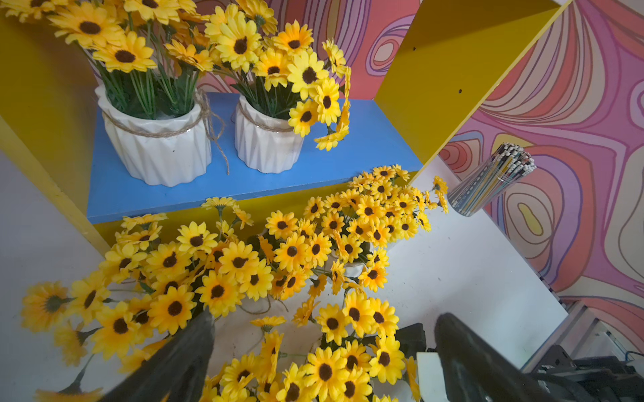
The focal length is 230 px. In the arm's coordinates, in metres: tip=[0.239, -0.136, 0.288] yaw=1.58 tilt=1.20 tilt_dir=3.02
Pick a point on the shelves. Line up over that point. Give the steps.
Shelves: pixel (376, 139)
Spot straight below the gripper: (272, 365)
Error right in the image ≈ 0.151 m
Error up in the image ≈ 0.346 m
Image right, in the arm's axes = (cos(yaw), sin(yaw)) = (cos(1.58), sin(1.58)) = (-0.009, 1.000)
Image up, in the arm's axes = (-sin(yaw), cos(yaw)) = (-1.000, -0.009)
Move = error right × image right + error up × image up = 0.151 × (-0.009, 1.000) + 0.346 × (-1.000, -0.009) = (-0.347, 0.148) m
Target = tip + move = (0.239, -0.136) + (-0.347, 0.148) = (-0.108, 0.012) m
Distance to move = √((-0.347)² + 0.148²) = 0.377 m
Lined up before the move (within 0.02 m)? 0.377 ≥ 0.02, so no
